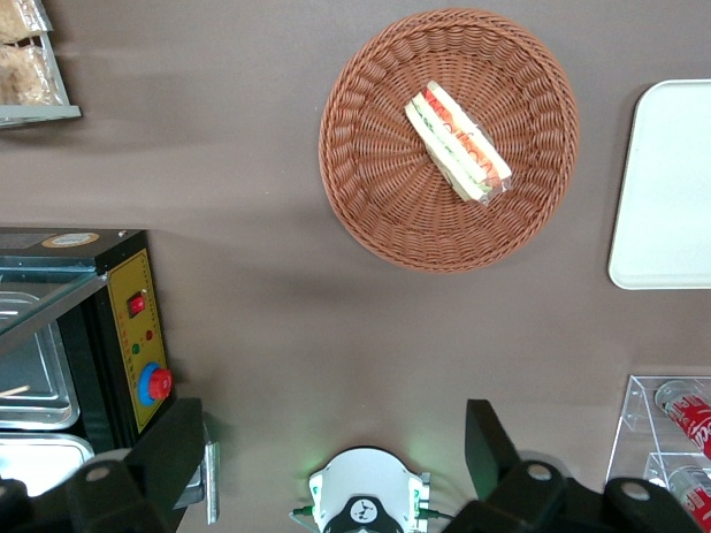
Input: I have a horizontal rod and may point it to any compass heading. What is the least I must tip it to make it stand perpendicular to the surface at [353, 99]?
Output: About 29 deg.
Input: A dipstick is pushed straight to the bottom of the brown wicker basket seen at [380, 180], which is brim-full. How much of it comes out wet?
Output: About 46mm.
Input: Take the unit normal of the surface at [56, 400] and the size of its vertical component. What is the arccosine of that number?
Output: About 5 deg.
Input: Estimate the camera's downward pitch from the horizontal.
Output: About 69 deg.
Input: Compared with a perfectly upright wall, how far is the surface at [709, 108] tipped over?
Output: About 90 deg.
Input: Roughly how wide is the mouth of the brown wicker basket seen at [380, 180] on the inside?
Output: About 274mm.
